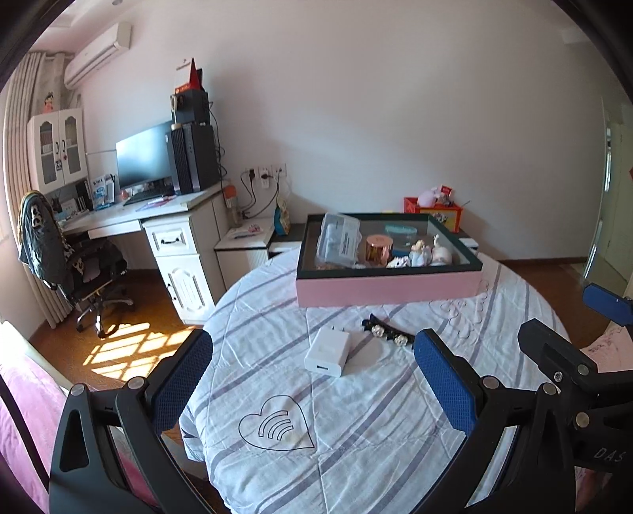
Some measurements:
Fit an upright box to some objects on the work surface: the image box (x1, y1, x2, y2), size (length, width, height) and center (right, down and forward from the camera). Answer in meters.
white power adapter: [304, 327, 351, 377], [0.047, 0.039, 0.019], [0.014, 0.102, 0.246] m

